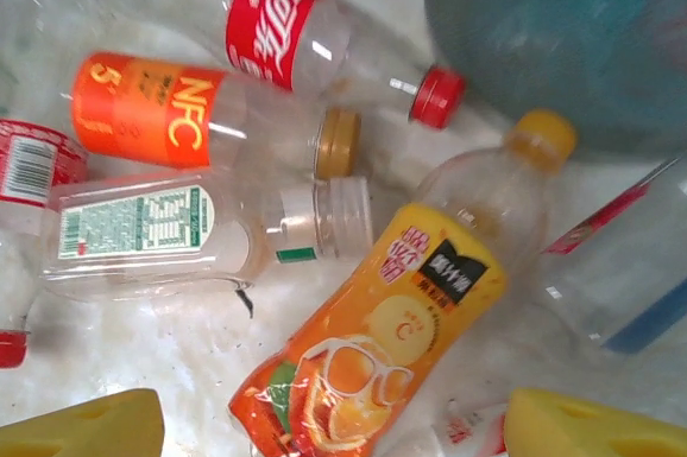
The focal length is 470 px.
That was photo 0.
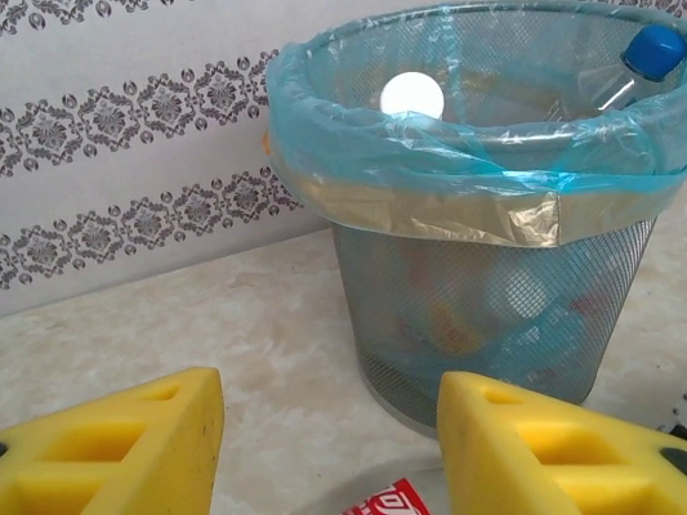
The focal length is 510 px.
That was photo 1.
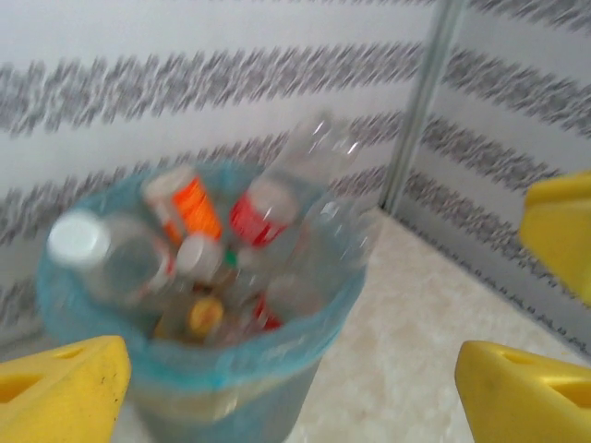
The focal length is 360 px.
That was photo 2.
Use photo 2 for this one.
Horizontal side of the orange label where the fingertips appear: right
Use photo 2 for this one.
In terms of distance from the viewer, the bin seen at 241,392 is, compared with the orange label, closer.
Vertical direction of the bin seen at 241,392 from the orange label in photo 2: down
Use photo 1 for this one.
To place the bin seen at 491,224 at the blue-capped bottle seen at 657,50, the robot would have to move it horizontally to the right in the image.
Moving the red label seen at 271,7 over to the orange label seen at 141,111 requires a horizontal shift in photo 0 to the left.
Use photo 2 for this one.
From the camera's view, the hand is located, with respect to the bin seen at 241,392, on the right.
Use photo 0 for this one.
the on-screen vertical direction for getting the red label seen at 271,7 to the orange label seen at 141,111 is down
